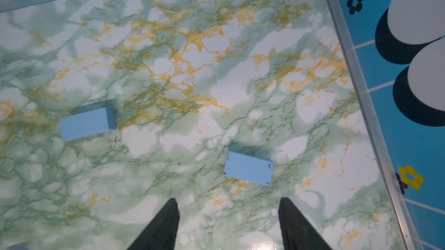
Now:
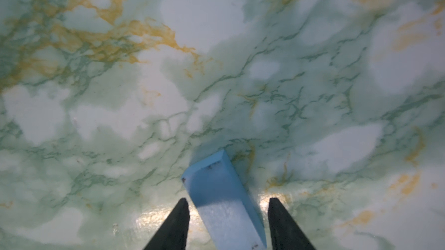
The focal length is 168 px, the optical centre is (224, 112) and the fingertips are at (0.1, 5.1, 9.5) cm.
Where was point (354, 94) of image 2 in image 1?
[293, 123]
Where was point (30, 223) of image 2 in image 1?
[120, 210]
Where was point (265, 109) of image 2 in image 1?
[258, 131]
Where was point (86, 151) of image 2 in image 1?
[166, 158]
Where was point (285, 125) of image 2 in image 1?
[267, 138]
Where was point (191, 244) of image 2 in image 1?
[223, 210]
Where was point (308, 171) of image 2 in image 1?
[279, 160]
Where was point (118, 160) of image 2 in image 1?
[184, 162]
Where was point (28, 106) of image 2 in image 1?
[135, 135]
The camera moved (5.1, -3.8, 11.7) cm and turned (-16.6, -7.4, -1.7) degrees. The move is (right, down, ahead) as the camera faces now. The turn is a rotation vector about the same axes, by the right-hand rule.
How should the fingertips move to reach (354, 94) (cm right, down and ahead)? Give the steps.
Match in image 1: (293, 123)
Lens distortion: small
With the camera's turn undone = (293, 123) rotated by (16.6, 7.4, 1.7) degrees = (322, 75)
Parallax in x = 322 − 354 = -32 px
Pixels from centre = 322 − 224 = 98 px
Depth = (focal length × move right − pixels from centre × move ahead) / parallax = (168 × 5.1 − 98 × 11.7) / (-32) = (856.8 − 1146.6) / (-32) = -289.8 / (-32) = 9.1 cm
Right of the camera = (x − centre x) × depth / focal length = (354 − 224) × 9.1 / 168 = 7.0 cm
Down from the camera = (y − centre y) × depth / focal length = (94 − 112) × 9.1 / 168 = -1.0 cm
From the fingertips = (right, down, depth) − fingertips = (7.0, -1.0, 9.1) − (0.1, 5.1, 9.5) = (6.9, -6.1, -0.4) cm
Between the fingers? no
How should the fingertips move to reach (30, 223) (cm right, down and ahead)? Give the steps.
Match in image 1: (120, 210)
Lens distortion: small
With the camera's turn undone = (120, 210) rotated by (16.6, 7.4, 1.7) degrees = (155, 147)
Parallax in x = 155 − 30 = 125 px
Pixels from centre = 155 − 224 = -69 px
Depth = (focal length × move right − pixels from centre × move ahead) / parallax = (168 × 5.1 − (-69) × 11.7) / 125 = (856.8 − (-807.3)) / 125 = 1664.1 / 125 = 13.3 cm
Right of the camera ≈ -15.4 cm
Down from the camera ≈ 8.2 cm
From the fingertips = (right, down, depth) − fingertips = (-15.4, 8.2, 13.3) − (0.1, 5.1, 9.5) = (-15.5, 3.1, 3.8) cm
Between the fingers? no
